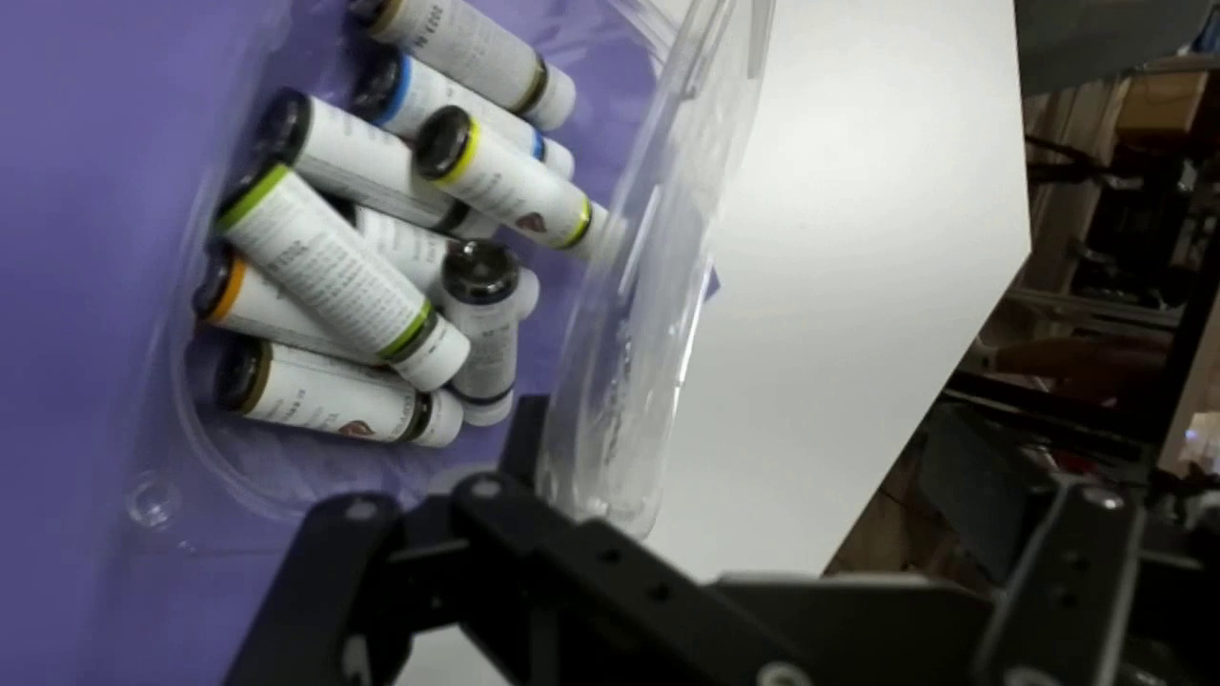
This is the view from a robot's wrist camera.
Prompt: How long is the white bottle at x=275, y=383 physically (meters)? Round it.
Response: I'd say 0.08 m.

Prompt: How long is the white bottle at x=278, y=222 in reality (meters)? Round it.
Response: I'd put the white bottle at x=278, y=222 at 0.08 m.

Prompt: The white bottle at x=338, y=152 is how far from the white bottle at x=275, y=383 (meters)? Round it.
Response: I'd say 0.07 m.

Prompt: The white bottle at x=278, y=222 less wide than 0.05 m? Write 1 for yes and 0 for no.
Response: 1

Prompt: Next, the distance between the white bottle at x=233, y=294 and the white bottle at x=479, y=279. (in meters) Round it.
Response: 0.07 m

